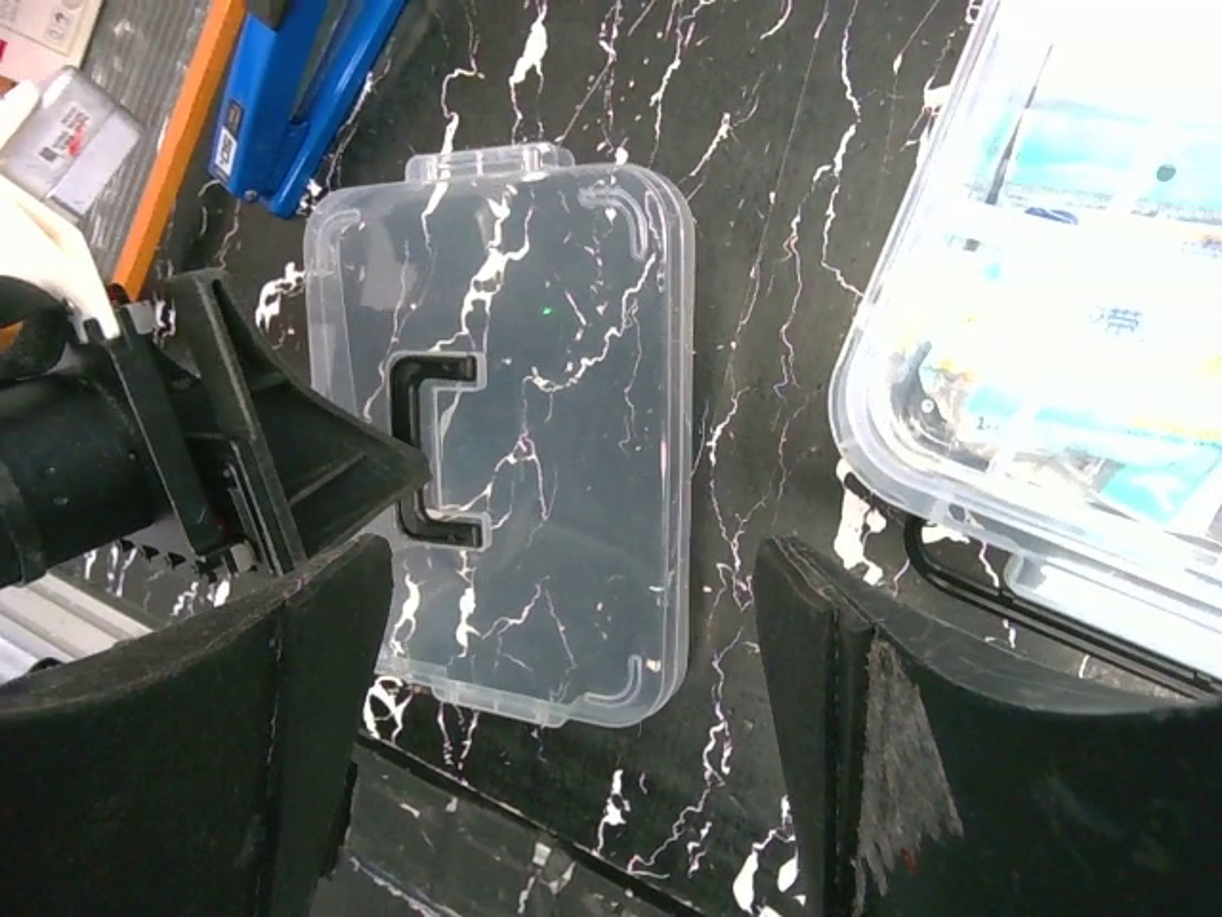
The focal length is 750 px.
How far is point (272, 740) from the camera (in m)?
0.094
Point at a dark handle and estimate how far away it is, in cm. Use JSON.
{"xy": [413, 371], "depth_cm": 31.1}
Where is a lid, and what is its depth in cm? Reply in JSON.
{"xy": [499, 297], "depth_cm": 34.7}
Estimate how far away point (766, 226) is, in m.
0.296
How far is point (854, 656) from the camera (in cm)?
9.2
